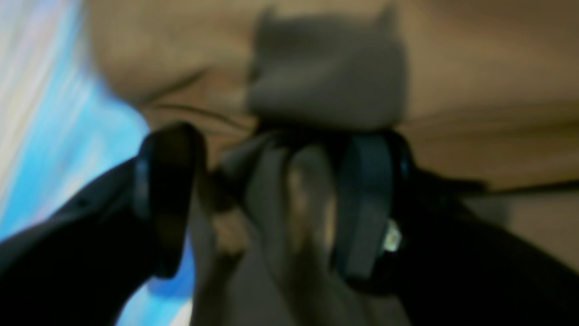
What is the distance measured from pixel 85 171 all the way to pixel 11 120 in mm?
34

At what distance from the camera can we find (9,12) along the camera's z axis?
11.7cm

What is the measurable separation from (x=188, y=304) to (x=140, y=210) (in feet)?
0.225

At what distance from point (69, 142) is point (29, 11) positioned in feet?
0.148

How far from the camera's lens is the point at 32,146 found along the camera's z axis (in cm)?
13.4

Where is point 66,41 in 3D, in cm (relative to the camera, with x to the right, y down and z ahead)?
(-7.3, -4.0, 11.6)

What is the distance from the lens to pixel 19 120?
0.429 feet

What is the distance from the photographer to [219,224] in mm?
123

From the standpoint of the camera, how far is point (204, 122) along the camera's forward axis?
11.5 cm

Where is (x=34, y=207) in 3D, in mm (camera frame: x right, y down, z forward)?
(-105, 19, 144)

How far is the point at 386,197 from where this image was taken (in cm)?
8.2

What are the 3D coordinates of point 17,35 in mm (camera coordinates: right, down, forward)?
(-93, -43, 119)

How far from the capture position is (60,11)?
112mm

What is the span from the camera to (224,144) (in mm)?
116

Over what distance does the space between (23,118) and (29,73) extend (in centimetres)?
1.8

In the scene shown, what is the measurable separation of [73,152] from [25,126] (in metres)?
0.021

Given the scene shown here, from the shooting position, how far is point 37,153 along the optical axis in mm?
135
